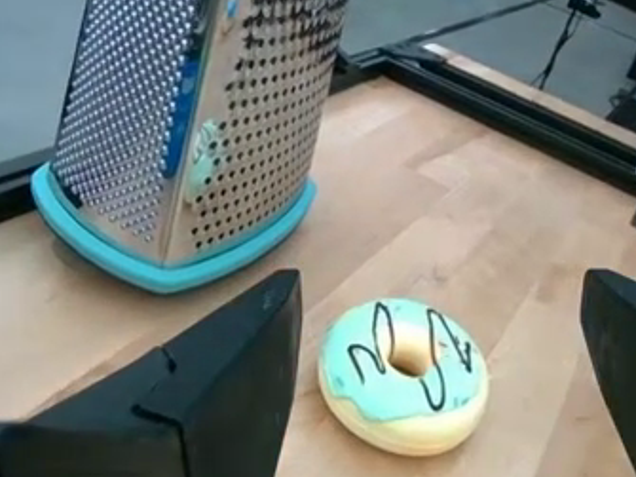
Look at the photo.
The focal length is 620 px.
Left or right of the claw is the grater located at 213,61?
left
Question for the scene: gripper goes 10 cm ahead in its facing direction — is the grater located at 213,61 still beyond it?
yes
